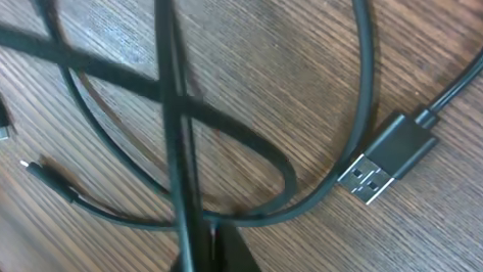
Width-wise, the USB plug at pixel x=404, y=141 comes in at 14 millimetres.
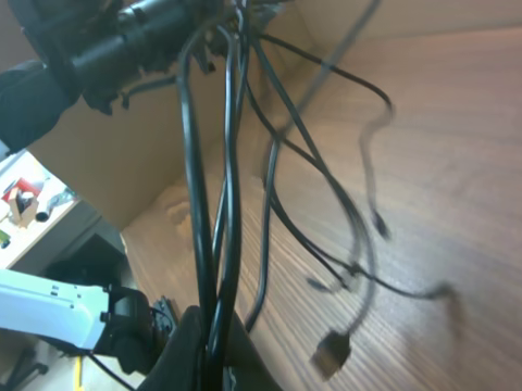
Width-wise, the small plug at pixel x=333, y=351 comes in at 34 millimetres.
